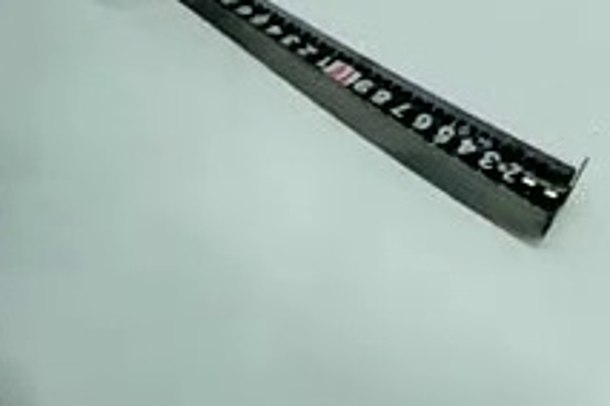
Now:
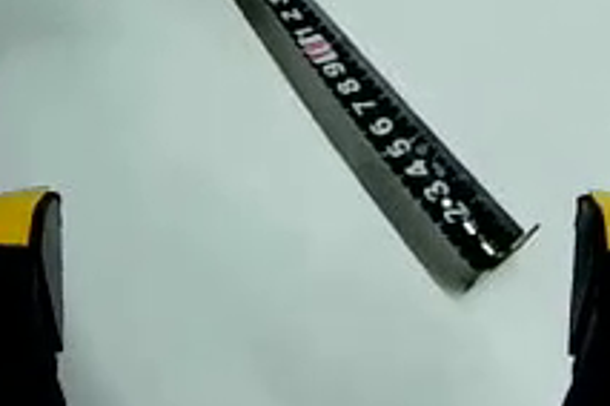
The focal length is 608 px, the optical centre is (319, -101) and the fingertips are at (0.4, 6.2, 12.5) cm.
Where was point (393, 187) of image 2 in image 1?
[450, 166]
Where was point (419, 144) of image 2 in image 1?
[461, 126]
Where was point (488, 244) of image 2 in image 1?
[549, 189]
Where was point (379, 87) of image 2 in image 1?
[408, 90]
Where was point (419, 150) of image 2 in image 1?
[462, 131]
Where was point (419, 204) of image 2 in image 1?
[480, 174]
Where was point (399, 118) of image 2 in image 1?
[435, 110]
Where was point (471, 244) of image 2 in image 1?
[534, 193]
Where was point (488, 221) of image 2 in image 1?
[543, 170]
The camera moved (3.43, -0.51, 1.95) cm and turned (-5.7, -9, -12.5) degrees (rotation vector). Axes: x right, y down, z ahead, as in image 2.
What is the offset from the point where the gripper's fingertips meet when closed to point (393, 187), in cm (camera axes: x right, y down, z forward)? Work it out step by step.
Same point in image 1: (450, 166)
Lens distortion: significant, but it mostly cancels in the depth
Corrected for the turn = (450, 166) rotated by (5.7, 9, 12.5) degrees = (490, 138)
Parallax in x = 490 - 393 = 97 px
Pixels from centre = 490 - 319 = 171 px
Depth = (focal length × move right - pixels from centre × move ahead) / parallax = (608 × 3.43 - 171 × 1.95) / 97 = (2085.44 - 333.45) / 97 = 1751.99 / 97 = 18.1 cm
Right of the camera ≈ 2.4 cm
Down from the camera ≈ 9.4 cm
From the fingertips = (right, down, depth) - fingertips = (2.4, 9.4, 18.1) - (0.4, 6.2, 12.5) = (2.0, 3.2, 5.6) cm
Is that point where the fingertips would close? no
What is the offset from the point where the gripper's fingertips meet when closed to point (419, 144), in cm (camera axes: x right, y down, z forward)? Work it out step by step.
Same point in image 1: (461, 126)
Lens distortion: significant, but it mostly cancels in the depth
Corrected for the turn = (461, 126) rotated by (5.7, 9, 12.5) degrees = (511, 103)
Parallax in x = 511 - 419 = 92 px
Pixels from centre = 511 - 319 = 192 px
Depth = (focal length × move right - pixels from centre × move ahead) / parallax = (608 × 3.43 - 192 × 1.95) / 92 = (2085.44 - 374.4) / 92 = 1711.04 / 92 = 18.6 cm
Right of the camera ≈ 3.3 cm
Down from the camera ≈ 8.1 cm
From the fingertips = (right, down, depth) - fingertips = (3.3, 8.1, 18.6) - (0.4, 6.2, 12.5) = (2.9, 1.9, 6.1) cm
Is that point where the fingertips would close? no
